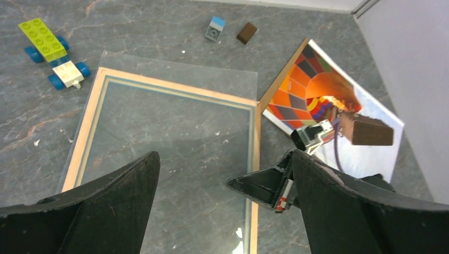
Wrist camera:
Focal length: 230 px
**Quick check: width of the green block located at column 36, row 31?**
3.3 centimetres

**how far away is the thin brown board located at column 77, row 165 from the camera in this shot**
37.7 centimetres

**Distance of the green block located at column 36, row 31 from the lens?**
36.1 centimetres

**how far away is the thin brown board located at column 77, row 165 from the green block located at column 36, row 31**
22.3 centimetres

